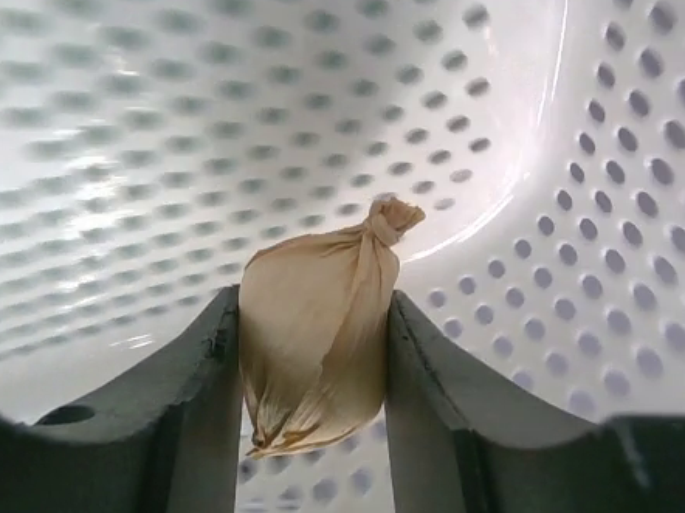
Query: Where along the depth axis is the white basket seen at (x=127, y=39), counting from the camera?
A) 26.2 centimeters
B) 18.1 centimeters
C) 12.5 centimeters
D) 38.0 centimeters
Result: C) 12.5 centimeters
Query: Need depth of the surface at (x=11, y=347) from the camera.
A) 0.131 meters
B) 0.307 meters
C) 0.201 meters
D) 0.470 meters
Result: C) 0.201 meters
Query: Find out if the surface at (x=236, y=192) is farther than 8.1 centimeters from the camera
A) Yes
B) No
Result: A) Yes
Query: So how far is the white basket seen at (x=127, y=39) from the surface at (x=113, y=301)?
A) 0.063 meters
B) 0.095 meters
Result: B) 0.095 meters
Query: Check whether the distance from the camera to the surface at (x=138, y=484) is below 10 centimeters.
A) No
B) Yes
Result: B) Yes
